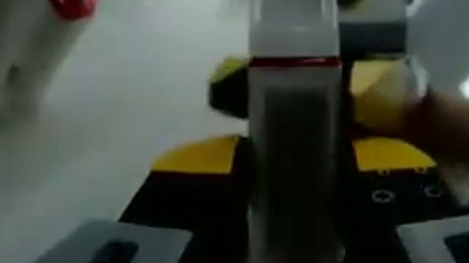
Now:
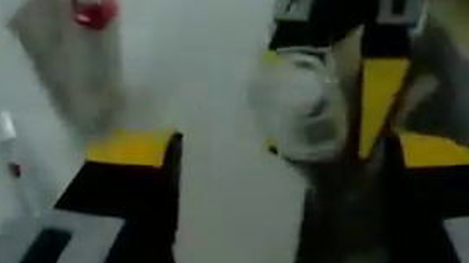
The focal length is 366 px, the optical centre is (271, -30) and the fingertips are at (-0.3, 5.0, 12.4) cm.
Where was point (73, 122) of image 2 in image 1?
out of view
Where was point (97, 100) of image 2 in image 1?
[6, 93]
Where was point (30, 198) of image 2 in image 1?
out of view
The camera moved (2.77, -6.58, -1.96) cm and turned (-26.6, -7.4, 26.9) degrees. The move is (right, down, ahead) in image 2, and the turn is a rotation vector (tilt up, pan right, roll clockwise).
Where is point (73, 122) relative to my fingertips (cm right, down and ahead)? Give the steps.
Match in image 1: out of view, so can't triangulate
Estimated depth ≈ 26.8 cm
Right of the camera ≈ -17.5 cm
Down from the camera ≈ 13.4 cm
Offset = (right, down, depth) - fingertips = (-17.5, 13.4, 26.8) - (-0.3, 5.0, 12.4) = (-17.2, 8.4, 14.4) cm
Would closing now pinch that exact spot? no
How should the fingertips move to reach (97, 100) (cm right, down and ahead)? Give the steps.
Match in image 1: (6, 93)
Lens distortion: too large to triangulate
Estimated depth ≈ 31.2 cm
Right of the camera ≈ -17.0 cm
Down from the camera ≈ 12.6 cm
Offset = (right, down, depth) - fingertips = (-17.0, 12.6, 31.2) - (-0.3, 5.0, 12.4) = (-16.7, 7.6, 18.8) cm
Would closing now pinch that exact spot? no
